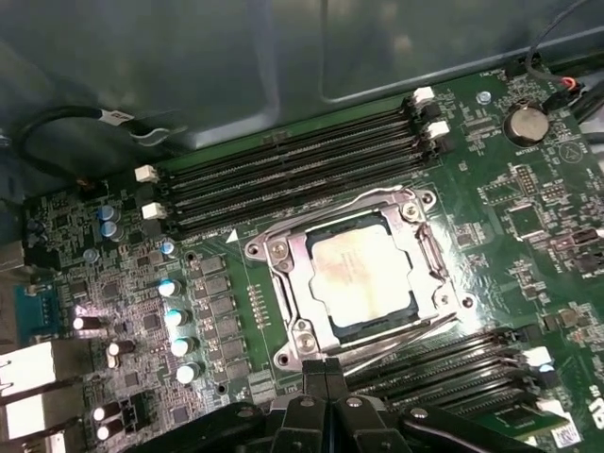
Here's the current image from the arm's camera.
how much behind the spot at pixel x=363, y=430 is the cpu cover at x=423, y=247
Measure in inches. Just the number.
3.6
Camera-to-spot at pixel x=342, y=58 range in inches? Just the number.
6.7
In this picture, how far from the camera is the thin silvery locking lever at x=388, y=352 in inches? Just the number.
7.0
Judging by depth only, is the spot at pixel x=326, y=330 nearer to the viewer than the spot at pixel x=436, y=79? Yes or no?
Yes.
